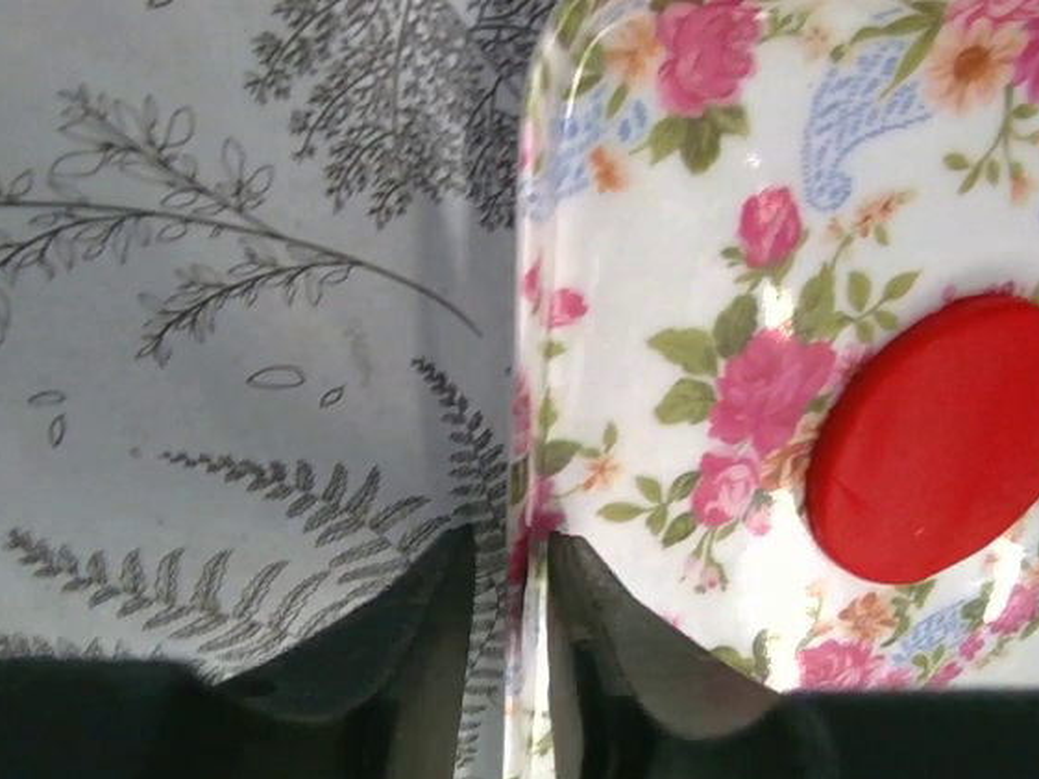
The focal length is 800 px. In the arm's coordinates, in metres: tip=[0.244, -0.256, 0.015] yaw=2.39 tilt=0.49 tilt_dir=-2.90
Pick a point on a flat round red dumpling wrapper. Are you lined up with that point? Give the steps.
Flat round red dumpling wrapper: at (941, 441)
Going straight down, the gripper lands at: (500, 549)
Error right in the image ≈ 0.090 m
Error up in the image ≈ 0.015 m
Image right, in the arm's axes = (cos(yaw), sin(yaw)) = (cos(2.39), sin(2.39)) = (-0.731, 0.683)
Image up, in the arm's axes = (-sin(yaw), cos(yaw)) = (-0.683, -0.731)
Move = error right × image right + error up × image up = 0.090 × (-0.731, 0.683) + 0.015 × (-0.683, -0.731) = (-0.076, 0.051) m
Target = tip + move = (0.244, -0.256) + (-0.076, 0.051) = (0.168, -0.205) m
Length of the move = √((-0.076)² + 0.051²) = 0.092 m
Lined up (within 0.02 m)? 0.092 ≥ 0.02, so no
